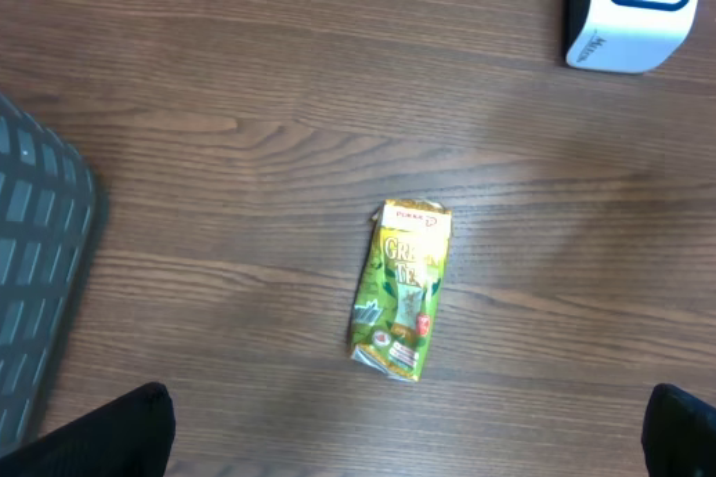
Q: Compared with the spot now at the image centre, does the white scanner slip out of the picture earlier or later when the camera turns right?
A: Later.
Q: If the image were flipped only top to bottom, which side of the white scanner would the packet located at (401, 282) be on, left or right?
A: Left.
Q: Which is nearer to bumping into the bottom border of the picture: the packet located at (401, 282) or the white scanner?
A: The packet.
